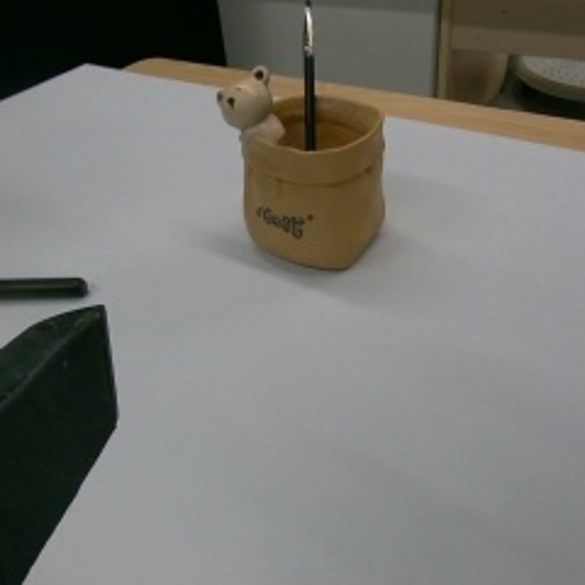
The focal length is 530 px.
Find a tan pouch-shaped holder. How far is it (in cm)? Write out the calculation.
Position in the image: (313, 191)
Edge pixels: (244, 182), (381, 182)
Size in pixels = 381 - 244 = 137 px
True size ≈ 7.5 cm
Distance from the camera = focal length · true size / size in pixels = 530 · 7.5 / 137 = 29.0 cm
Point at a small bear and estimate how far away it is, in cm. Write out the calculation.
Position in the image: (244, 101)
Edge pixels: (223, 115), (271, 103)
Size in pixels = √((271 - 223)² + (115 - 103)²) = 49 px
True size ≈ 2.5 cm
Distance from the camera = focal length · true size / size in pixels = 530 · 2.5 / 49 = 27.0 cm
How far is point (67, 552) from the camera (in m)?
0.199
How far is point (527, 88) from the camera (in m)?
1.890
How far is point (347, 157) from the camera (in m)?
0.259
